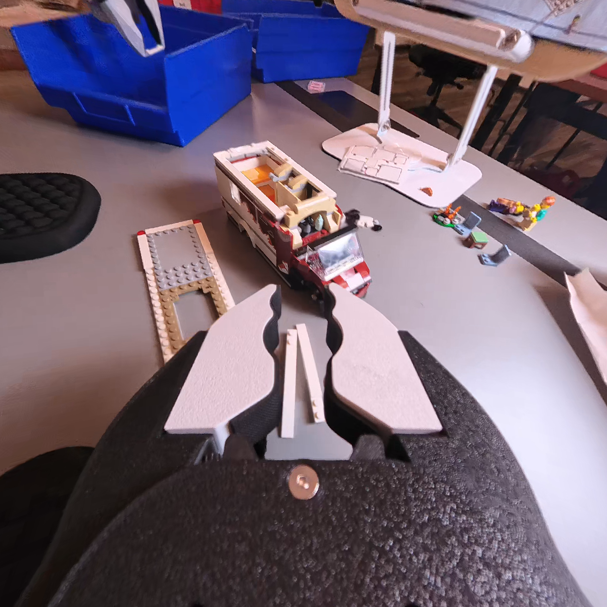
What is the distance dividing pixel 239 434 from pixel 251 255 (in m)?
0.222

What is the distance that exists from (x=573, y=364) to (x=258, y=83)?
28.90 inches

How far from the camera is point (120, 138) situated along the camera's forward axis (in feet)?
1.256

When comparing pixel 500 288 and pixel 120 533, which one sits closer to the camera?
pixel 120 533

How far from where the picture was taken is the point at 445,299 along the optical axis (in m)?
0.254

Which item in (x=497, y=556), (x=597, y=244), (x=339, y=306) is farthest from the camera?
(x=597, y=244)

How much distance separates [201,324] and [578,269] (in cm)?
41.9

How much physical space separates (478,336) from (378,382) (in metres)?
0.210

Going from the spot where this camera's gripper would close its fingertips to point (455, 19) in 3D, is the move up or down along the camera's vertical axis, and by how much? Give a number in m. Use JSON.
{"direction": "up", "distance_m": 0.262}

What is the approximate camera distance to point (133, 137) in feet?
1.273

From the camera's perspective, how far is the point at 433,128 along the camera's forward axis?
0.506m

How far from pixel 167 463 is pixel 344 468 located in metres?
0.039

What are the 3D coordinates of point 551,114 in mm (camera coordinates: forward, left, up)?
(1164, -1135, 862)

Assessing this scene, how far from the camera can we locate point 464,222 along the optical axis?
0.323 metres

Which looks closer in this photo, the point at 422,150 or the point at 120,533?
the point at 120,533

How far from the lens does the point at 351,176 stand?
376 mm

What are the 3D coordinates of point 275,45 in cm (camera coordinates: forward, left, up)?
(52.8, 5.9, 53.4)

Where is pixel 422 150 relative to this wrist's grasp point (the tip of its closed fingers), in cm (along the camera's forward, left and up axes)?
(28.8, -20.3, 25.1)

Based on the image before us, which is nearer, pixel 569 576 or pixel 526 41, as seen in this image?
pixel 569 576

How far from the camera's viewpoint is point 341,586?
0.038 metres

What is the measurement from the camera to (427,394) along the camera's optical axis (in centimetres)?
7.1

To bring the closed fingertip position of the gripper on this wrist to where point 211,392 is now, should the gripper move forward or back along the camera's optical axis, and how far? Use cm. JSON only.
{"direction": "back", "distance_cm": 7.3}

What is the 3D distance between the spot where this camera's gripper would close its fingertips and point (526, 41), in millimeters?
300

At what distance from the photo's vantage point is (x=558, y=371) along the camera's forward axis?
0.716 ft

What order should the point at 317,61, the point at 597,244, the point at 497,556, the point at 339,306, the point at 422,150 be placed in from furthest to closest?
1. the point at 317,61
2. the point at 422,150
3. the point at 597,244
4. the point at 339,306
5. the point at 497,556

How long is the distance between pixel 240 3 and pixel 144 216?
68.2cm

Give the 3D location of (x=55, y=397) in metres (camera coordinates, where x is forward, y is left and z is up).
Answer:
(0.174, 0.169, -0.065)
